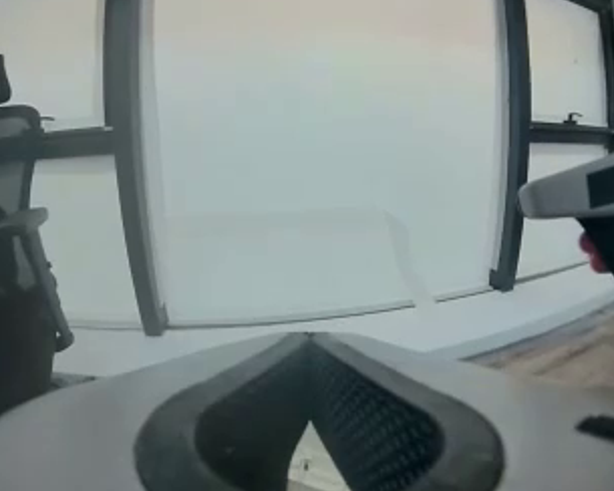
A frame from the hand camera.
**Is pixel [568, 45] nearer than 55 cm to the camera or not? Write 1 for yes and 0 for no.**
0

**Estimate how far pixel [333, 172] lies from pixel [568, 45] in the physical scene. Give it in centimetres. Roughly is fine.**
about 153 cm

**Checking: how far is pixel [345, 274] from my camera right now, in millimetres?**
about 1355 mm

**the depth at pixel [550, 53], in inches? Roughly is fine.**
about 44 in

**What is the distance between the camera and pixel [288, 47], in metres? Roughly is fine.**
about 0.99 m

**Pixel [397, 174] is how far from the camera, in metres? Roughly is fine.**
about 1.23 m

